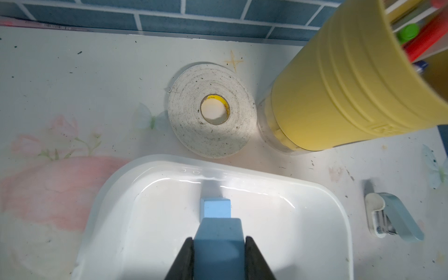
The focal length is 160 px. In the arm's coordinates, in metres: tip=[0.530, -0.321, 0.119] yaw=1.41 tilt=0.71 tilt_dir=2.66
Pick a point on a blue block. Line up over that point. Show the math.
Blue block: at (218, 244)
Going straight down, the gripper lands at: (219, 238)
Error right in the image ≈ -0.003 m
Error up in the image ≈ 0.001 m
Image right, in the arm's axes = (cos(yaw), sin(yaw)) = (cos(1.41), sin(1.41)) = (0.160, 0.987)
Image up, in the arm's axes = (-sin(yaw), cos(yaw)) = (-0.987, 0.160)
Move = error right × image right + error up × image up = -0.003 × (0.160, 0.987) + 0.001 × (-0.987, 0.160) = (-0.001, -0.003) m
Target = tip + move = (0.530, -0.321) + (-0.001, -0.003) = (0.529, -0.324) m
Distance to move = √((-0.001)² + (-0.003)²) = 0.003 m
Already lined up (within 0.02 m)? 0.003 < 0.02, so yes
